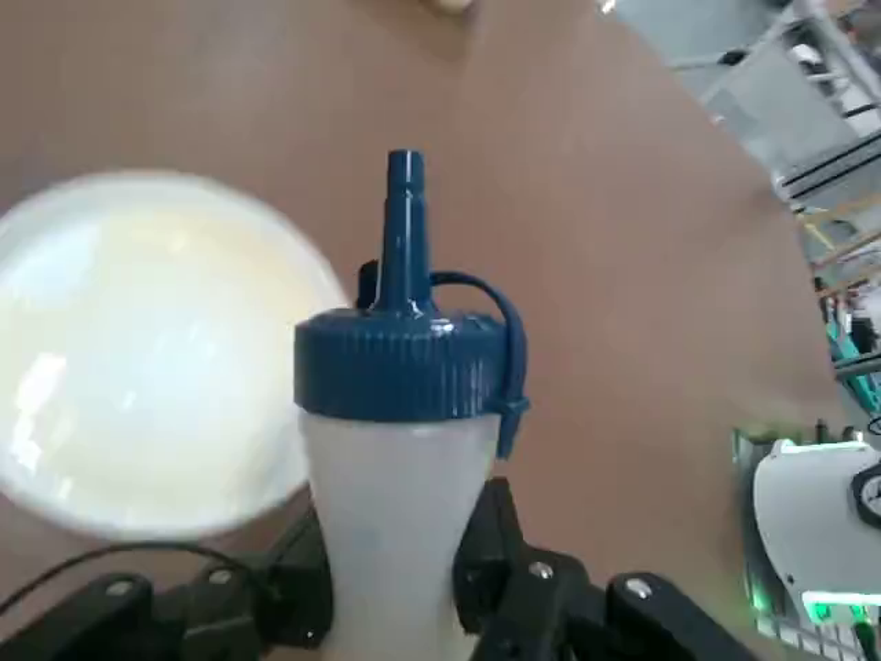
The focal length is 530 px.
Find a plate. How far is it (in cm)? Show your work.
Location: (146, 358)
Edges: (172, 174), (172, 539)
Span in pixels = 539 - 174 = 365 px
Physical span ≈ 18.6 cm
Depth = focal length * physical span / span in pixels = 530 * 18.6 / 365 = 27.0 cm
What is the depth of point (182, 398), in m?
0.266
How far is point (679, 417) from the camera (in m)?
0.521
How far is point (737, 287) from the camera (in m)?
0.702
